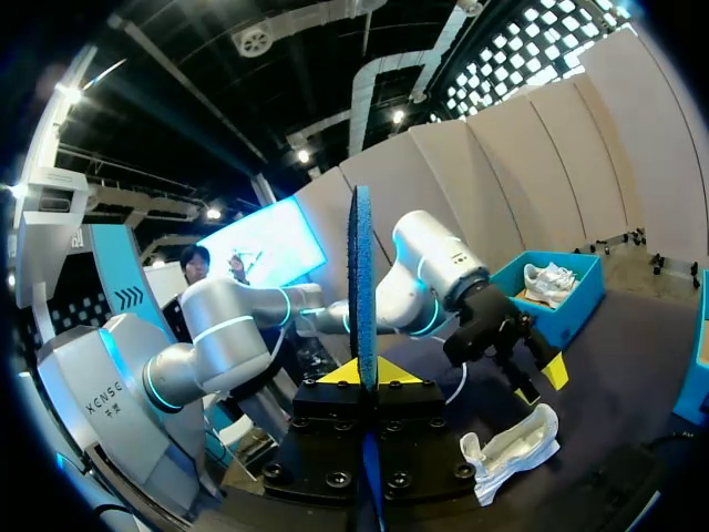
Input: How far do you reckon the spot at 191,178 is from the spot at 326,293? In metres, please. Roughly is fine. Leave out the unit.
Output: 4.5
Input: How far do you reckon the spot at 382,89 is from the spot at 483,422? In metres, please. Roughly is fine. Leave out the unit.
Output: 5.9
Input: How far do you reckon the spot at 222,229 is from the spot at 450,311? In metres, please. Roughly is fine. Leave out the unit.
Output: 1.8
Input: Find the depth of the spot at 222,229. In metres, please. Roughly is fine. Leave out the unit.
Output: 1.5
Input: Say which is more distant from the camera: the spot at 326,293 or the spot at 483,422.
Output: spot at 326,293
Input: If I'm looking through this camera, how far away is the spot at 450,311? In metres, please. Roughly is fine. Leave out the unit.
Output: 0.3
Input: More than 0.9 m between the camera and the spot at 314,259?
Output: Yes
